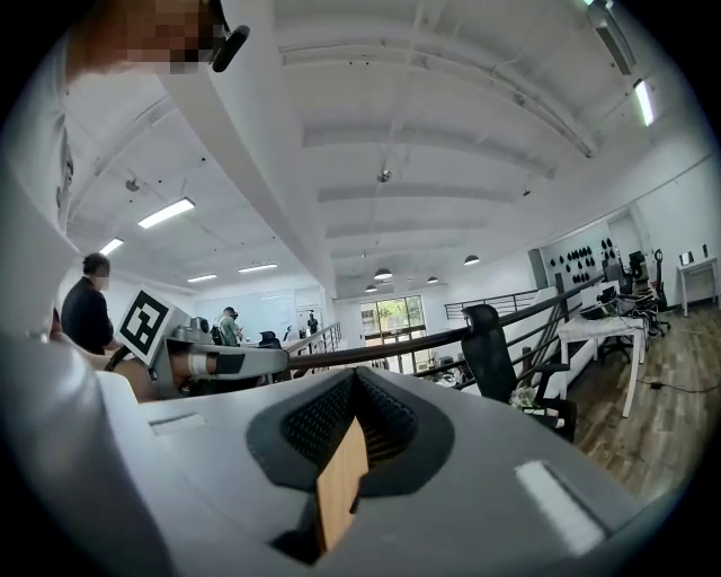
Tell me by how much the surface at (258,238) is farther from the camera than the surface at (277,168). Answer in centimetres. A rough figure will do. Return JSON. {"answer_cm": 323}
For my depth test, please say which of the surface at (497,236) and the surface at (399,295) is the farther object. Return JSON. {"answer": "surface at (399,295)"}
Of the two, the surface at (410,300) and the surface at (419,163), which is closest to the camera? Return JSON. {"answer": "surface at (419,163)"}
